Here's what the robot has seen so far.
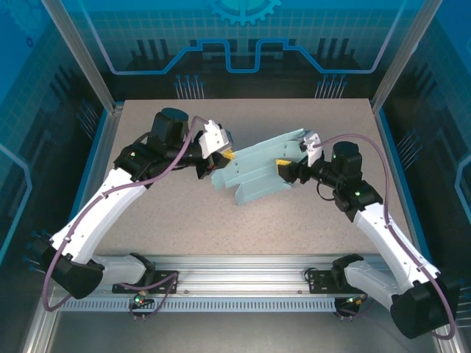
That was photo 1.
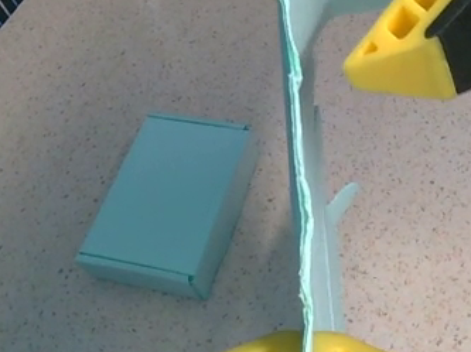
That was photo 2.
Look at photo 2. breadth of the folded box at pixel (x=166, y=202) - 114 mm
